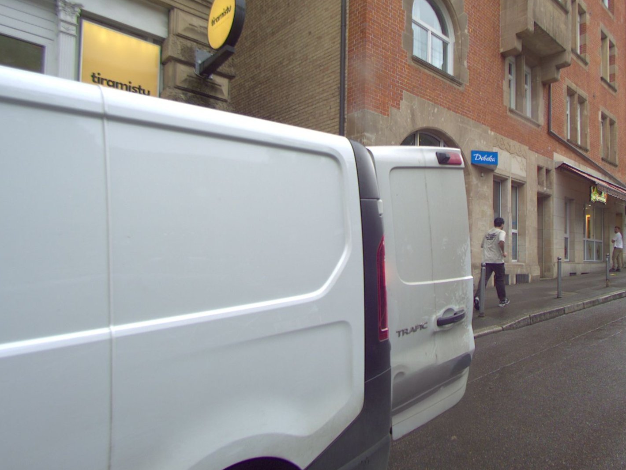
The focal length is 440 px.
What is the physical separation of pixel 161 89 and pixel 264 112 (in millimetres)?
345

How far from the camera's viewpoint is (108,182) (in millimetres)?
1156

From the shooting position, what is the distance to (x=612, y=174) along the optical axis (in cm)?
1823

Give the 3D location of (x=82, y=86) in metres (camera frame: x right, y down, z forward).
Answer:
(-0.66, -0.41, 1.32)

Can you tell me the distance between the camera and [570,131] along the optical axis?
16.0 meters

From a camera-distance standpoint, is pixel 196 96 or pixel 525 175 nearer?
pixel 196 96

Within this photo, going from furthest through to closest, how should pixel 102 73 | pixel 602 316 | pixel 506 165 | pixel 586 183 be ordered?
pixel 586 183 → pixel 506 165 → pixel 602 316 → pixel 102 73

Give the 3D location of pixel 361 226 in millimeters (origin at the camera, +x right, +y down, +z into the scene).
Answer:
(197, -33, 1721)

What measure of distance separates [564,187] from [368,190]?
51.3 feet

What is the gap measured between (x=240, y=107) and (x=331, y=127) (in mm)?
396

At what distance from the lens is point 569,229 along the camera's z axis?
15.7 metres

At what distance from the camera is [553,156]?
46.9 ft

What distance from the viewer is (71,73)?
48.2 inches

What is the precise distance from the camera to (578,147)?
15.5m

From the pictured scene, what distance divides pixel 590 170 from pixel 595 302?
861 cm

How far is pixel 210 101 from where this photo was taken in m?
1.38

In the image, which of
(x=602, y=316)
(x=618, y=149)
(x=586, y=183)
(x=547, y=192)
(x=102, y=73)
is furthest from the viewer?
(x=618, y=149)

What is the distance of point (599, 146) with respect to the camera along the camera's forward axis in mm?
17260

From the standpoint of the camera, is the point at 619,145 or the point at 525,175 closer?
the point at 525,175

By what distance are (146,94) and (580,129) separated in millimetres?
18281

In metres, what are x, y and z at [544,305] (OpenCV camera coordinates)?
(4.52, 1.33, 8.22)

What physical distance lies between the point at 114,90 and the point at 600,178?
59.8 ft

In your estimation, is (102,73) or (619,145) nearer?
(102,73)
